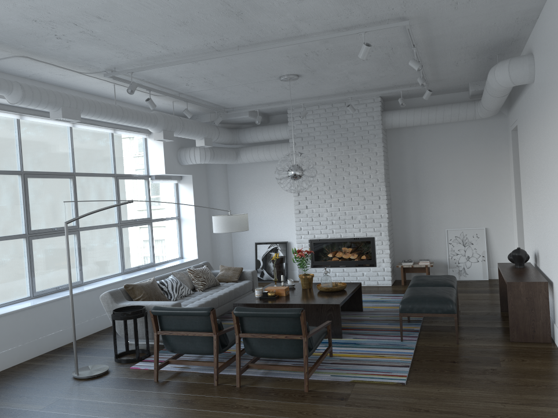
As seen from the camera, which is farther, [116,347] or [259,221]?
[259,221]

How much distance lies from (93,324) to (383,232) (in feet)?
15.8

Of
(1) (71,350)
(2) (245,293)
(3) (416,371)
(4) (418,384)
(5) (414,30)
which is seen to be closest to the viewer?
(4) (418,384)

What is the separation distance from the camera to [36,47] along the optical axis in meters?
4.88

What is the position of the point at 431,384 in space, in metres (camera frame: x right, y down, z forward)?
(1.27, 1.46, 4.29)

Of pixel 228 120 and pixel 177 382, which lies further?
pixel 228 120

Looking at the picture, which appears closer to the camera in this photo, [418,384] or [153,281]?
[418,384]

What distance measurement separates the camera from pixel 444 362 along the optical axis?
4.81 m

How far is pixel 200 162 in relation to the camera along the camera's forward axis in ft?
29.9

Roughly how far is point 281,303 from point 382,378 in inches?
71.1

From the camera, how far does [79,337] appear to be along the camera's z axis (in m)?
6.54

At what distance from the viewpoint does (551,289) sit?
17.3 ft

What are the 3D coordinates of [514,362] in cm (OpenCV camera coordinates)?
(213, 139, 469)

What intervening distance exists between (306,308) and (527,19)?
3766mm

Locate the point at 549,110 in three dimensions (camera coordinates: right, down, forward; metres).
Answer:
(2.51, -0.92, 4.79)

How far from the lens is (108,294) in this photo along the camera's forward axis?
5.93 m

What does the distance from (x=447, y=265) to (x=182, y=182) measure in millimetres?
5020

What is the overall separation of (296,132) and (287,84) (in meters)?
1.99

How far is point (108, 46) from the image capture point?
16.3ft

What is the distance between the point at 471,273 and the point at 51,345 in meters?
6.60

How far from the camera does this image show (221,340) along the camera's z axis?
484 cm

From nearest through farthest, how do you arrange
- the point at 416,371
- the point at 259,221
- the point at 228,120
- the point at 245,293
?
the point at 416,371 < the point at 245,293 < the point at 228,120 < the point at 259,221

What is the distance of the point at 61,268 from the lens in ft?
72.9
